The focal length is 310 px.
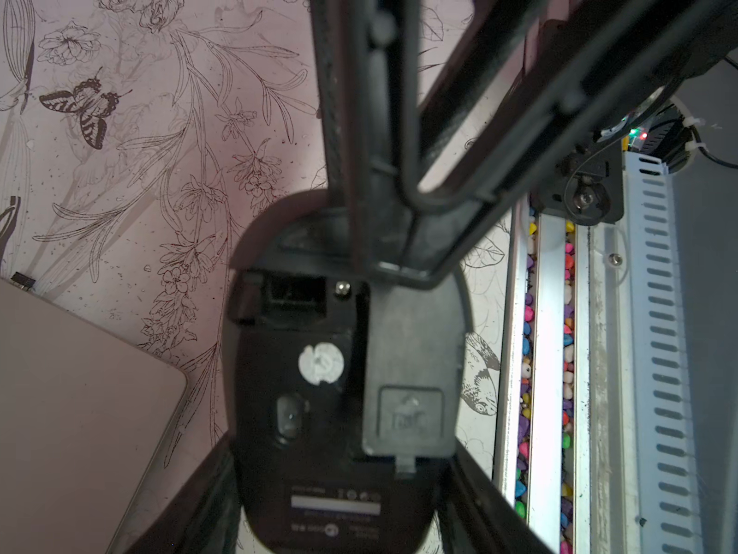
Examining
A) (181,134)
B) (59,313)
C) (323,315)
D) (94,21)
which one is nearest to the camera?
(323,315)

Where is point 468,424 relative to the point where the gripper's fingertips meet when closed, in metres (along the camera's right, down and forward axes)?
(0.079, 0.050, 0.138)

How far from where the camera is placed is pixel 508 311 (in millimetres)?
261

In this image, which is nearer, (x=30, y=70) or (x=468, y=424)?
(x=468, y=424)

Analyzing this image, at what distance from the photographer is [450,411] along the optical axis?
78 millimetres

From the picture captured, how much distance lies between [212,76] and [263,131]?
3.25 inches

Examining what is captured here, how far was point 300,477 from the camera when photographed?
0.262 feet

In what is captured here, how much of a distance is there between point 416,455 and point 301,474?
30 mm

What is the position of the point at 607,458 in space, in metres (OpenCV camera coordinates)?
(0.163, 0.117, 0.234)

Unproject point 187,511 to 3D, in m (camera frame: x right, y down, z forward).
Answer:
(-0.036, 0.043, 0.058)

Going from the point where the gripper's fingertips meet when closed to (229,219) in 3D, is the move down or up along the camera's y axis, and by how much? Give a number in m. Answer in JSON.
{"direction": "up", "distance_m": 0.095}

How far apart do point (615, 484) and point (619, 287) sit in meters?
0.14

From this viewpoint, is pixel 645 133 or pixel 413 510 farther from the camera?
pixel 645 133

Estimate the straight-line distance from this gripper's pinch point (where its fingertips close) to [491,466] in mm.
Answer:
177

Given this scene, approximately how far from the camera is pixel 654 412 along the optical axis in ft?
0.81

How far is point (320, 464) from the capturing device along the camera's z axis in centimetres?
8.0

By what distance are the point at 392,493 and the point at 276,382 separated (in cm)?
4.2

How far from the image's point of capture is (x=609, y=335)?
259 millimetres

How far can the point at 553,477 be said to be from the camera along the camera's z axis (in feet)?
0.75

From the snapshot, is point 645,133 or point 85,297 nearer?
point 85,297

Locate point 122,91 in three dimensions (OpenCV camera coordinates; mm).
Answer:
(-242, -171, 279)

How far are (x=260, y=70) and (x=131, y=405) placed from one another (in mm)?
299

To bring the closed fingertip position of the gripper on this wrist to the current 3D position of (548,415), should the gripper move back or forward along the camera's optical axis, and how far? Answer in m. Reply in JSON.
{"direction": "forward", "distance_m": 0.143}

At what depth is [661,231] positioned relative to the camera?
0.29 meters

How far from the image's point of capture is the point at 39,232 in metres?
0.24

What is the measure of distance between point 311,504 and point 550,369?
0.22 metres

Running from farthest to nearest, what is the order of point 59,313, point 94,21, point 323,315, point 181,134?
point 94,21, point 181,134, point 59,313, point 323,315
